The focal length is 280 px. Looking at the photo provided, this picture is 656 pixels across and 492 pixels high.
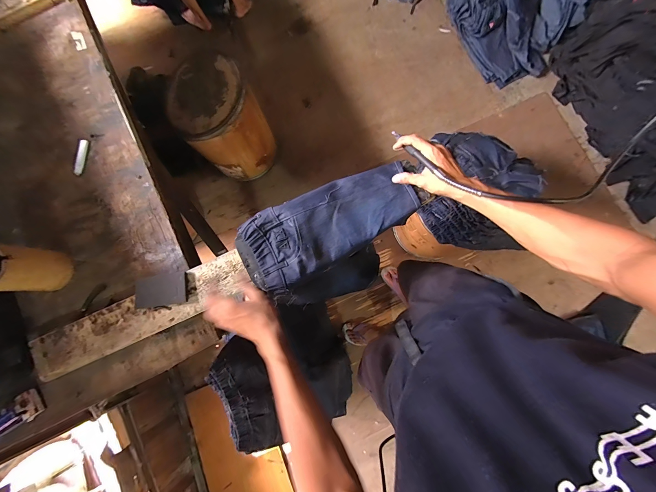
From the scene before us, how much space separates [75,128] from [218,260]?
0.546 metres

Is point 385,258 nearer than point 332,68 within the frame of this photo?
Yes

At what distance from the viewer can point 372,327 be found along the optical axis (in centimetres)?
140.4

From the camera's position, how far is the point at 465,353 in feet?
1.136

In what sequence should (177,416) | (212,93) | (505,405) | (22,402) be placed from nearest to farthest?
1. (505,405)
2. (22,402)
3. (212,93)
4. (177,416)

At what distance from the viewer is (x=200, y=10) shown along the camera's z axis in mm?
1750

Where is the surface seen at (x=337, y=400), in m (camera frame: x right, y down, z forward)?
(0.037, 0.597, 1.068)

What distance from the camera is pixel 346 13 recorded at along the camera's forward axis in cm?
192.2

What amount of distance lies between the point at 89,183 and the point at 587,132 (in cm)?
247.2

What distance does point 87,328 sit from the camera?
24.11 inches

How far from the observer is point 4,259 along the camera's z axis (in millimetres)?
542

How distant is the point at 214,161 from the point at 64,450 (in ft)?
4.016

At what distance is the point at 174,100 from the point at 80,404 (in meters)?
1.143

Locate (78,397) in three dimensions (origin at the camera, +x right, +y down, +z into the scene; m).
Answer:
(-0.598, 0.363, 0.661)

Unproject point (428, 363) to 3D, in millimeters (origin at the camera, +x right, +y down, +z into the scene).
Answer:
(147, 173, 404)

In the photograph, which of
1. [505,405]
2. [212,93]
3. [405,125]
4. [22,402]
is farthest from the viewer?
[405,125]

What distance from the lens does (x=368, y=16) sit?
6.186 ft

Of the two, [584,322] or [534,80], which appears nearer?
[584,322]

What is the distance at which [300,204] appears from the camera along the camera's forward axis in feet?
1.991

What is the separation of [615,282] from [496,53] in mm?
1989

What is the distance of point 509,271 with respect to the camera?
149.2 centimetres

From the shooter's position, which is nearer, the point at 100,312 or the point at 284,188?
the point at 100,312

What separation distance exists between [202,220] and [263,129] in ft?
2.384
